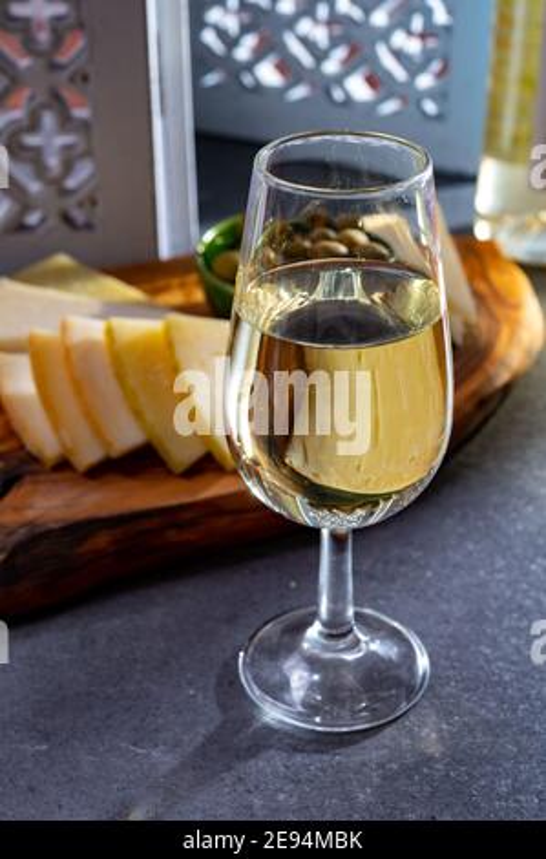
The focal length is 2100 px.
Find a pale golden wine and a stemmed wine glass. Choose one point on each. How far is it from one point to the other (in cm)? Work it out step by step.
Pale golden wine: at (338, 390), depth ≈ 57.7 cm
Stemmed wine glass: at (336, 401), depth ≈ 58.0 cm
Gap across the image ≈ 0.3 cm
Depth gap = 58.0 − 57.7 = 0.3 cm
Straight-line distance = √(gap across the image² + depth gap²) = √(0.3² + 0.3²) = 0.4 cm
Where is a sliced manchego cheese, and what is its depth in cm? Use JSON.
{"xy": [205, 360], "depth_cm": 72.6}
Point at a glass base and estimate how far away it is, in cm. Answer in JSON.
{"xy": [335, 671], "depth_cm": 65.8}
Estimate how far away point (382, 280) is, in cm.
60.0
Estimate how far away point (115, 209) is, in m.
0.863
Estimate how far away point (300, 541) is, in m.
0.712
